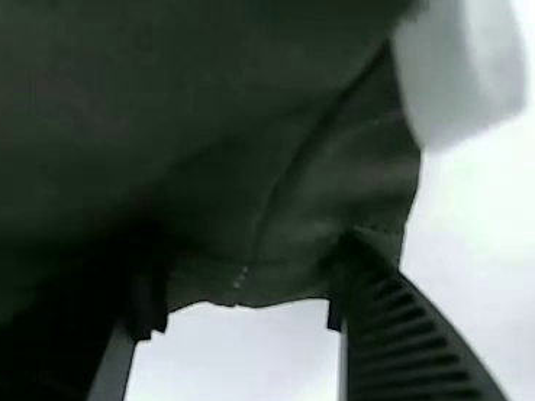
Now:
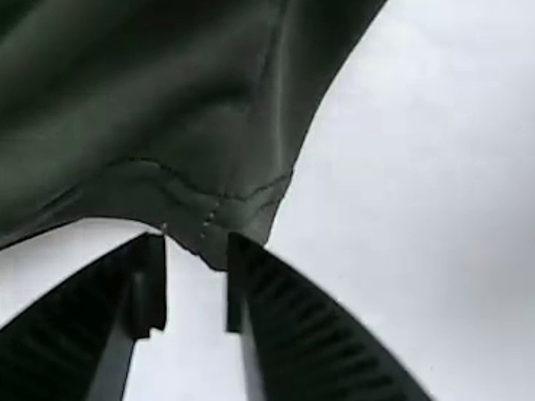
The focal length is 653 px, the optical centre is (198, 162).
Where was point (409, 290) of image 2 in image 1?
hidden
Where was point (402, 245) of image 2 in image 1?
hidden
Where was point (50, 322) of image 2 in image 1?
on the gripper
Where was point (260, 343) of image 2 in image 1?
on the gripper
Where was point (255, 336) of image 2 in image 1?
on the gripper
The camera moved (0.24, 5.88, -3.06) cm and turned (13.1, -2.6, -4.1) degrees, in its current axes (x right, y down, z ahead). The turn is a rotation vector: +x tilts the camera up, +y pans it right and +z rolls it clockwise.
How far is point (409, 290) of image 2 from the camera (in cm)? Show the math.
Match in image 1: hidden, so can't triangulate
Estimated depth ≈ 16.8 cm
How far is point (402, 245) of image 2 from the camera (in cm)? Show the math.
Match in image 1: hidden, so can't triangulate
Estimated depth ≈ 16.3 cm
